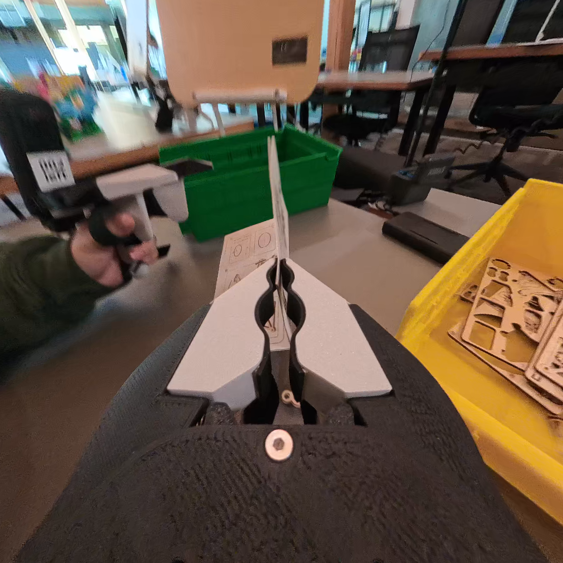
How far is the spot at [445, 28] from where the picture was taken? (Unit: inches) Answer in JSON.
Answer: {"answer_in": 103.9}
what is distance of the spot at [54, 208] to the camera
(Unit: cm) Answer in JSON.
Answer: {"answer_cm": 20.4}
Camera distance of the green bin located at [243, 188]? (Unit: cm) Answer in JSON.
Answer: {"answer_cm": 36.9}
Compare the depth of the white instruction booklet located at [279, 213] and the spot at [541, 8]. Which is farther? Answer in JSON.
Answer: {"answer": "spot at [541, 8]"}
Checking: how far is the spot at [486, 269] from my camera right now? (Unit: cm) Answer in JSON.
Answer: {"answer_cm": 29.9}
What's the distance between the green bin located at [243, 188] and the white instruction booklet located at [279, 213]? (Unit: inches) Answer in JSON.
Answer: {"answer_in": 9.6}
